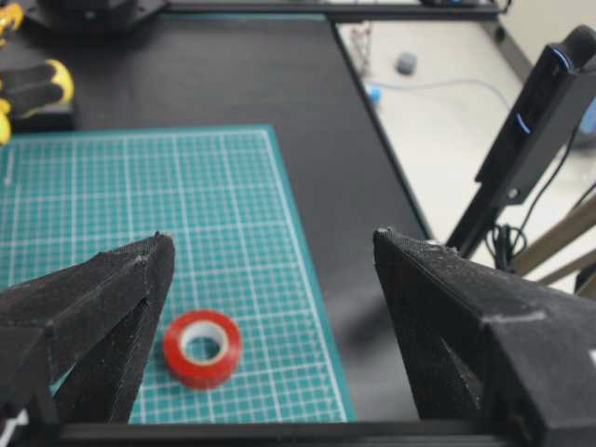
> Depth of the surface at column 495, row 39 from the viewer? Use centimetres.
247.9
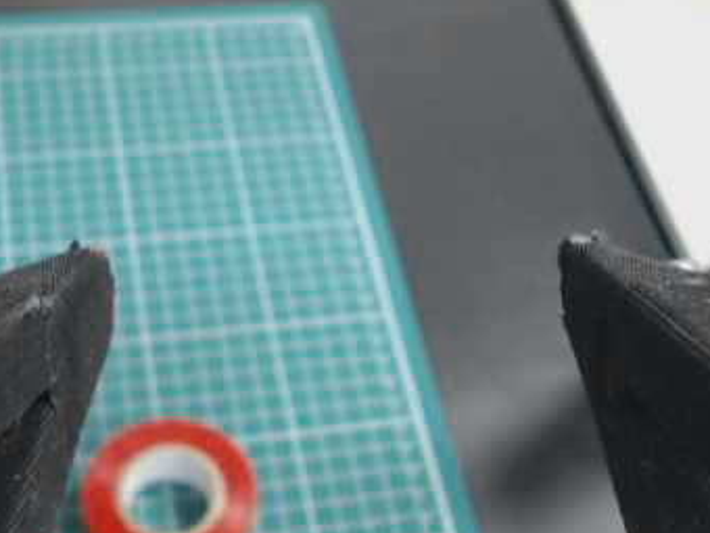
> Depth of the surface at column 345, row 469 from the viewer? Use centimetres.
49.7
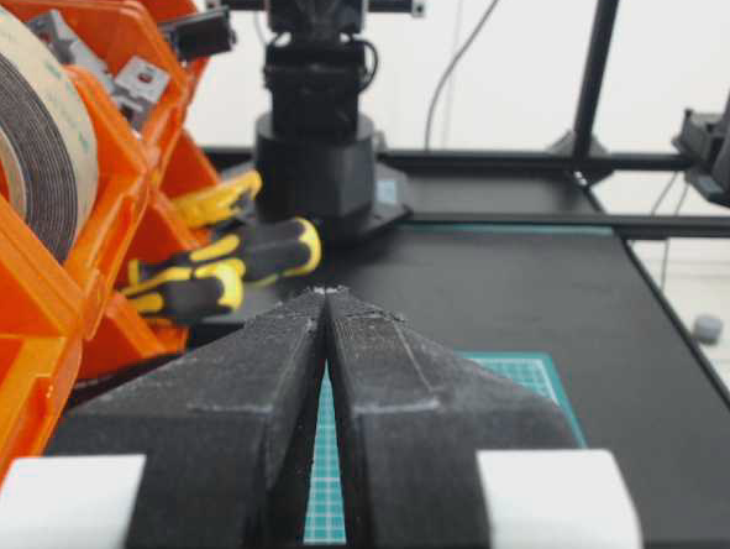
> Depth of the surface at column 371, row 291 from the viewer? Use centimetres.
70.9
